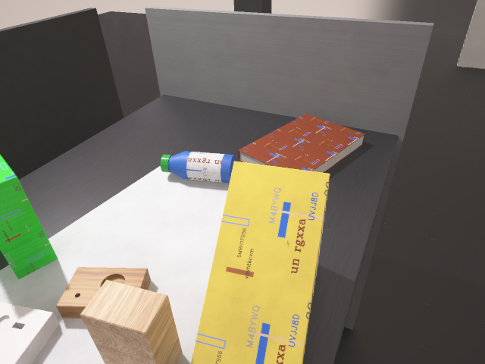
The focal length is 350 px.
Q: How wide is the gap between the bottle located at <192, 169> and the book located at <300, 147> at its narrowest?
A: 1.2 inches
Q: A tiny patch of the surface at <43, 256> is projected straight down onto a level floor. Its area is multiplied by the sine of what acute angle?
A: 0 deg
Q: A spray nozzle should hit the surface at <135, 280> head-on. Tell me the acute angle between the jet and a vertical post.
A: 0 deg
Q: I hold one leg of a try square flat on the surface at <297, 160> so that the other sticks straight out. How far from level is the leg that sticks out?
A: 90 deg
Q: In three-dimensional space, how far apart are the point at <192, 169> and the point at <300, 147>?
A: 7.8 inches
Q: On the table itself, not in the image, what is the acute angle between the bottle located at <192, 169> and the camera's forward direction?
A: 77 deg
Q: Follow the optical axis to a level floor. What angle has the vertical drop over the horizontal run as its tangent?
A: 36 deg
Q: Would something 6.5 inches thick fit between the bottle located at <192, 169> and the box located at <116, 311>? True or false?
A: True
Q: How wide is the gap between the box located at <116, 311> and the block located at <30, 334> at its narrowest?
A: 3.2 inches
